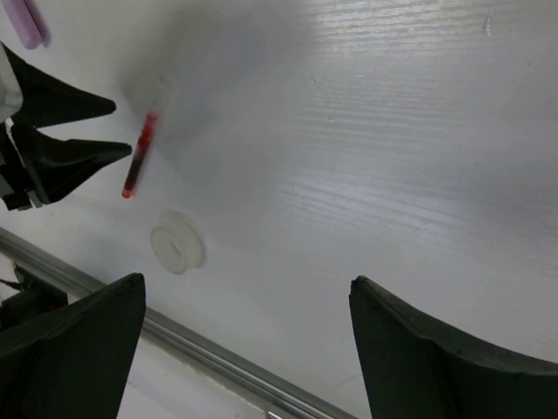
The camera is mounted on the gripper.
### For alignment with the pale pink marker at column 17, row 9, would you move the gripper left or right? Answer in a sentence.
To line up with the pale pink marker at column 17, row 9, the gripper must shift left.

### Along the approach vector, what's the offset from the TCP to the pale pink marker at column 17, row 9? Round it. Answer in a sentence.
The pale pink marker at column 17, row 9 lies ahead of the gripper tips, along the gripper axis, by 31 centimetres.

